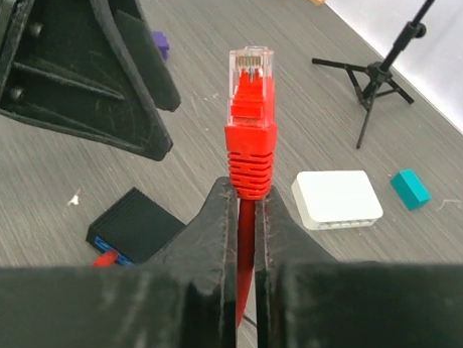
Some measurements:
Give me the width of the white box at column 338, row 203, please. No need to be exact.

approximately 8 cm

